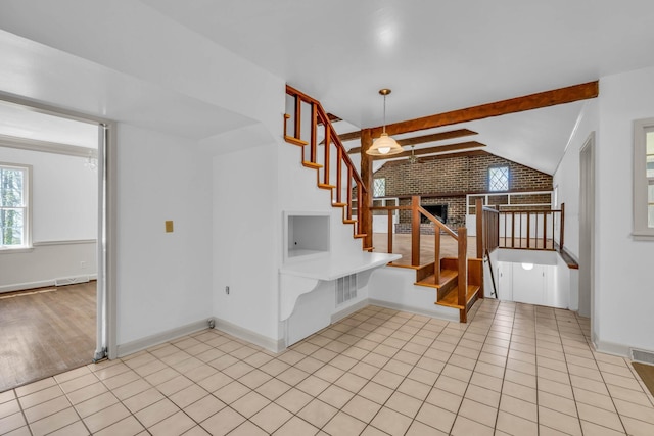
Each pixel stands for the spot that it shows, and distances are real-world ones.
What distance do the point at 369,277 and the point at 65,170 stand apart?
576 cm

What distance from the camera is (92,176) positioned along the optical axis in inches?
225

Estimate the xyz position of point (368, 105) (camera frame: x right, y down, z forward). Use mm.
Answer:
(515, -1398, 3668)

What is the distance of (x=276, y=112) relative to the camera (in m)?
2.82

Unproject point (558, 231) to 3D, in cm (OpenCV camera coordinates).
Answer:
(589, 34, 751)

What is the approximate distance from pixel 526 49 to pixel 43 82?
11.7ft

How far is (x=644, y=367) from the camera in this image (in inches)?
101

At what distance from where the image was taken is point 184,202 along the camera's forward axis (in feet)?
10.6

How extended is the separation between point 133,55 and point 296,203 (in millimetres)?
1750

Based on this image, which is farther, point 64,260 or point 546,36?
point 64,260

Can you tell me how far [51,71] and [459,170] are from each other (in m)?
10.2

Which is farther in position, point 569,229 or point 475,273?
point 569,229

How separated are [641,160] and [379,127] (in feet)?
9.59

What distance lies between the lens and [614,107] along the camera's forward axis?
110 inches

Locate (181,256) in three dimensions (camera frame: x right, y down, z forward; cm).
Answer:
(-159, 42, 321)

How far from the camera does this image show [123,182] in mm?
2775

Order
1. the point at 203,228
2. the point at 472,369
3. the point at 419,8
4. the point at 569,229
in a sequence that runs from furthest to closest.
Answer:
the point at 569,229
the point at 203,228
the point at 472,369
the point at 419,8

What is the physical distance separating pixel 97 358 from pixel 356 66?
3532 mm

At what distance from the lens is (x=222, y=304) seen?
3395mm

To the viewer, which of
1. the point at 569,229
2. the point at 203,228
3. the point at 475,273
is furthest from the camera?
the point at 569,229

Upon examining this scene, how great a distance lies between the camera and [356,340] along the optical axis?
10.2 feet

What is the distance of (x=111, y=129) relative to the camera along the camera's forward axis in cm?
267

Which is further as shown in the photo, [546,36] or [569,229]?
[569,229]
